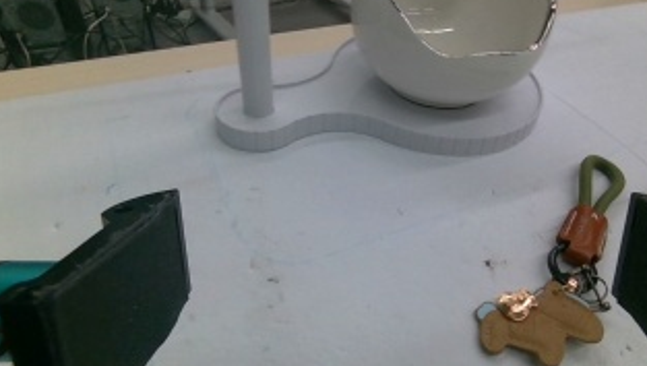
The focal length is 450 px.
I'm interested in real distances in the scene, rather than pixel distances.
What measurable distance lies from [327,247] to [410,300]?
5.2 centimetres

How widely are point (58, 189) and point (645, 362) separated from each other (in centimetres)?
31.9

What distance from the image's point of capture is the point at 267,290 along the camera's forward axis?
8.72 inches

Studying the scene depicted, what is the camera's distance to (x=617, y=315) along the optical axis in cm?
21.4

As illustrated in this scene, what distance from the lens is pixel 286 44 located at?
1.447 feet

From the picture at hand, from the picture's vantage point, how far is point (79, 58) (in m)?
1.40

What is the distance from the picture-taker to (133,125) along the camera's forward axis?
0.31m

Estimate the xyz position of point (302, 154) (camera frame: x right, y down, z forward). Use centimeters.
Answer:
(-1.3, -1.9, 29.6)

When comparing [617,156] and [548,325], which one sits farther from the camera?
[617,156]

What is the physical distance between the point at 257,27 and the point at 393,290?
6.54 inches

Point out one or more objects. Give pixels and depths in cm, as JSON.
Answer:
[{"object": "keychain", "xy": [561, 278], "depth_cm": 22.1}]

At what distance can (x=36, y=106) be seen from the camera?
32.3cm

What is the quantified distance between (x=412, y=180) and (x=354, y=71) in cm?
11.2

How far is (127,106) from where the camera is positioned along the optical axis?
1.071ft

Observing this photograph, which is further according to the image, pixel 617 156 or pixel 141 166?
pixel 617 156

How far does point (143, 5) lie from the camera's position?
1.53m

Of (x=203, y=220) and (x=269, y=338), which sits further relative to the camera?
(x=203, y=220)

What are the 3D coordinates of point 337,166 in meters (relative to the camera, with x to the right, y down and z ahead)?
(0.010, -0.010, 0.289)
